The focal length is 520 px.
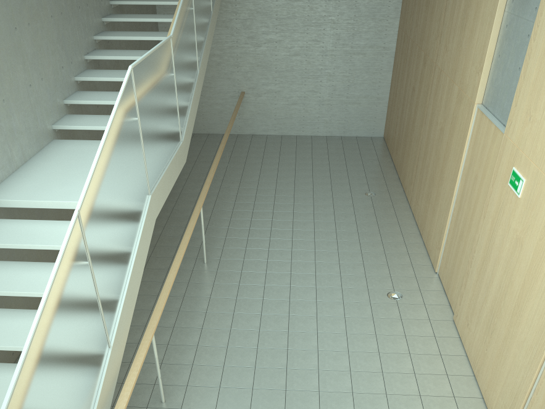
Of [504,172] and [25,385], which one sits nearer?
[25,385]

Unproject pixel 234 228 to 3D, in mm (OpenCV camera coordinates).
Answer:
(-566, 357, 8113)

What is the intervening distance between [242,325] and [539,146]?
10.8 feet

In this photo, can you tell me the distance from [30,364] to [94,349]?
34.0 inches

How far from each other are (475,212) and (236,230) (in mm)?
3547

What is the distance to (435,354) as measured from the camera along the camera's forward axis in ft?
17.5

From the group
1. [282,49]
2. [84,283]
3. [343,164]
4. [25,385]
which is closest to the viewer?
[25,385]

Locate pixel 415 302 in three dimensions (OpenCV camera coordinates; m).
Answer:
(1.73, 1.14, 6.27)

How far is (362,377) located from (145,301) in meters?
2.78

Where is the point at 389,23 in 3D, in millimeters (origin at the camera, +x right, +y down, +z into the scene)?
(2249, -3306, 11562)

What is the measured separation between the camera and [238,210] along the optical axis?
8.72 metres

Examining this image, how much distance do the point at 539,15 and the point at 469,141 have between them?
1.69m

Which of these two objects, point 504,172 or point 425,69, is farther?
point 425,69

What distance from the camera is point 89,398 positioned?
3186 millimetres

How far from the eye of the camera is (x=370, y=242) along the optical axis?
7717mm

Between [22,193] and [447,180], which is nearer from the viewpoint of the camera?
[22,193]

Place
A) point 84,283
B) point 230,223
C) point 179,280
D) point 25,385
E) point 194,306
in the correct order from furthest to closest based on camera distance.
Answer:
point 230,223 > point 179,280 > point 194,306 > point 84,283 > point 25,385

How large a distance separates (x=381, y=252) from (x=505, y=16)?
2.98 meters

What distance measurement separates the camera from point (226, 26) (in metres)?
11.7

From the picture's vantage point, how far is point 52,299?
279 centimetres

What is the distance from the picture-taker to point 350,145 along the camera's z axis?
1180cm

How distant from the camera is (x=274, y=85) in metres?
12.1

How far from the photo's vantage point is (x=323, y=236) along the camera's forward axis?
7889 millimetres
